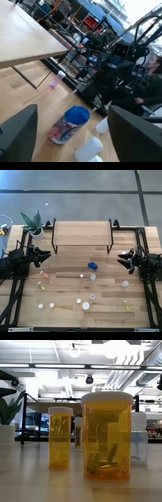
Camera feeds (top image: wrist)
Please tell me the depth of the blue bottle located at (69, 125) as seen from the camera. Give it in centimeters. 37.1
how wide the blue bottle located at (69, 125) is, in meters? 0.045
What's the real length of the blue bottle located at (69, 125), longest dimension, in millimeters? 103
